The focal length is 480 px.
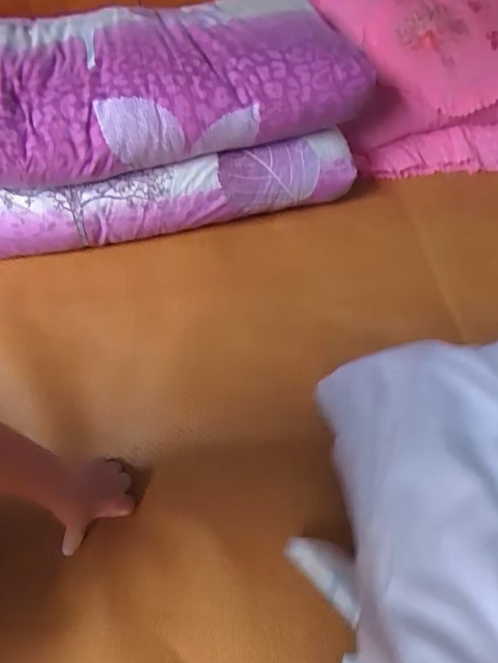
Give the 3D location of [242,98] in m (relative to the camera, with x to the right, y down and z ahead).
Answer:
(-0.011, -0.330, 0.711)

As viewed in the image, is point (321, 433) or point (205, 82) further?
point (205, 82)

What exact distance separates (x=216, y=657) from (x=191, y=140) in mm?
664

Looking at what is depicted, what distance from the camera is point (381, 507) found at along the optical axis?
418 mm

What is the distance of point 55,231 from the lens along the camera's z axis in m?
0.745

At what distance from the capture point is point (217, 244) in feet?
2.635

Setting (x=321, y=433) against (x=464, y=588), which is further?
(x=321, y=433)

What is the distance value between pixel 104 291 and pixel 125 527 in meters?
0.354

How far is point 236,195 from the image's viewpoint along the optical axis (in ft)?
2.549

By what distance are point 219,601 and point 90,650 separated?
141 millimetres

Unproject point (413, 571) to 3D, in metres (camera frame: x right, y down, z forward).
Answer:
(0.126, 0.184, 0.364)

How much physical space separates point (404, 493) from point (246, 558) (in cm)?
20.9

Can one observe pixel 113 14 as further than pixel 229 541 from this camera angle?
Yes

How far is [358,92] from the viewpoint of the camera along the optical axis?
72.0cm

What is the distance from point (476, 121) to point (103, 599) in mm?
952

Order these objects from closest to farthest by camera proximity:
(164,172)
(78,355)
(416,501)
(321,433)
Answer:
(416,501) → (321,433) → (78,355) → (164,172)

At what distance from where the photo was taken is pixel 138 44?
721 millimetres

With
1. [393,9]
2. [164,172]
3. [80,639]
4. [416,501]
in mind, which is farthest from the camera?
[393,9]

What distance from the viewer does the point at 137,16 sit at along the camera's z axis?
0.801 m

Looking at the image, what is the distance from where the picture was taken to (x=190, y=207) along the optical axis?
2.518 feet

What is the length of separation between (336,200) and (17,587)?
74.3 centimetres

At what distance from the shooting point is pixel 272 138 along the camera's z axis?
0.761m

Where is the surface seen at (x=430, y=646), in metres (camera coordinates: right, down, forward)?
(0.121, 0.212, 0.315)
